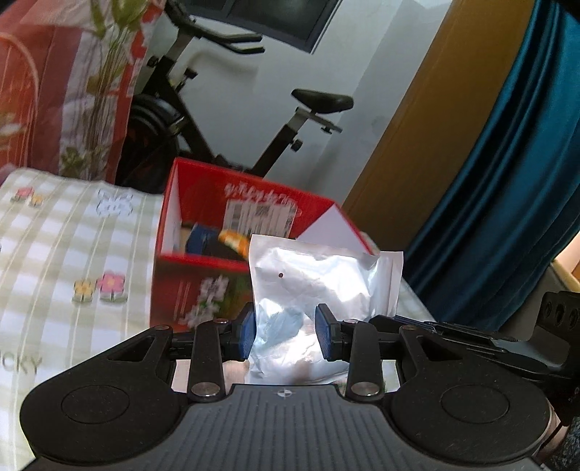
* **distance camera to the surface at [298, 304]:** 0.161 metres
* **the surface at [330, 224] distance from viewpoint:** 0.502 metres
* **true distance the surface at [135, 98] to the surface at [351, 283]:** 1.135 metres
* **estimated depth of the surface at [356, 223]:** 0.909 metres
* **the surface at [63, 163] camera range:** 0.546 metres
